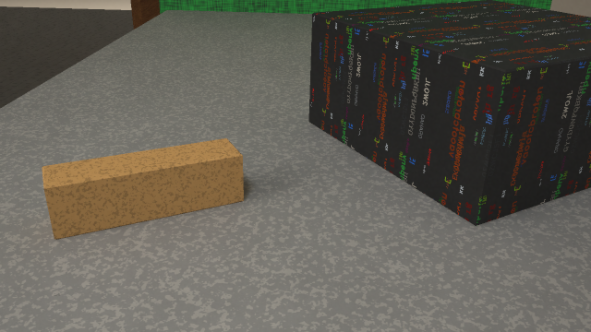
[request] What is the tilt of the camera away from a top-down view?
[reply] about 65°
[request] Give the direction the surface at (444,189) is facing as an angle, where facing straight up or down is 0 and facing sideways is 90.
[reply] about 90°
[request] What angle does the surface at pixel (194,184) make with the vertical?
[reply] about 0°
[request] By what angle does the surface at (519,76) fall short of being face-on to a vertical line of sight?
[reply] about 90°
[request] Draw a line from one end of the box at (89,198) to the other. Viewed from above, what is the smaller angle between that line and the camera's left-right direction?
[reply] about 25°
